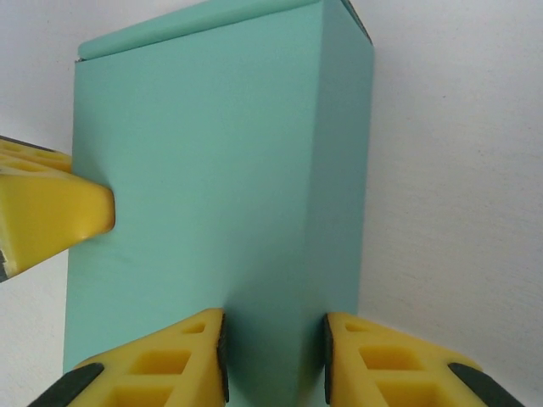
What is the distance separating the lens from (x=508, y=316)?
8.9cm

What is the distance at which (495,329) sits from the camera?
3.56 inches

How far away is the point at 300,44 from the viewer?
77 mm

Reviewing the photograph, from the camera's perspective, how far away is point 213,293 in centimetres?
8.9

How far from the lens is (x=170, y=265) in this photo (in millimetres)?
99

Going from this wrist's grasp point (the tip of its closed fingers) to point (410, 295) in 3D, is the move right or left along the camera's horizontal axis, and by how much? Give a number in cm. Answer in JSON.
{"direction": "right", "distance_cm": 4.1}

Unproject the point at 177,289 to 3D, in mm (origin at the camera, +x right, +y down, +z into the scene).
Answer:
(-28, 25, 97)

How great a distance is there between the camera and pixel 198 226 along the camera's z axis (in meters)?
0.094

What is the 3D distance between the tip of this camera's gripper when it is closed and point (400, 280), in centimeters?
4.1

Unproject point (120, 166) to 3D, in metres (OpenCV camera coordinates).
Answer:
(-0.054, -0.013, 0.116)

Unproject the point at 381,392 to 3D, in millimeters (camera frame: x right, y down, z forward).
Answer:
(19, 33, 57)

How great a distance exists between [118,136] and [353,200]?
84 mm

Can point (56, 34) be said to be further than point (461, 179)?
Yes

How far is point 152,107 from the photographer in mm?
106

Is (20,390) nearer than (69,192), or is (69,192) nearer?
(69,192)

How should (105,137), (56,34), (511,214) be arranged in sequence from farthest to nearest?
1. (56,34)
2. (105,137)
3. (511,214)

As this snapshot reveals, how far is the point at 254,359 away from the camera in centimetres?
8.1

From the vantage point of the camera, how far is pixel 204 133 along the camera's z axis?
3.65 inches

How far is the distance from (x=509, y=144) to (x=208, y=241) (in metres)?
0.086

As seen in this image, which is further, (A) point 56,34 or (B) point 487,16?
(A) point 56,34

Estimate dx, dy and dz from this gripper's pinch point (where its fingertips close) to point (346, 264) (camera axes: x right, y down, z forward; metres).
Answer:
(0.020, -0.018, 0.003)

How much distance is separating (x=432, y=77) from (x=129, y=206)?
0.105 meters

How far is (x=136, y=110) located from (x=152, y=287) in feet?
0.192

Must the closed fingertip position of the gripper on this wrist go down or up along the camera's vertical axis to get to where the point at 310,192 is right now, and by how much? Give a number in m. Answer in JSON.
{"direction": "up", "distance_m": 0.038}

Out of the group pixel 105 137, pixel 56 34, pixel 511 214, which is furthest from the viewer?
pixel 56 34

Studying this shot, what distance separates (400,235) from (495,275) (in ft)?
0.088

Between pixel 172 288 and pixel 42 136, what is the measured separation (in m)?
0.183
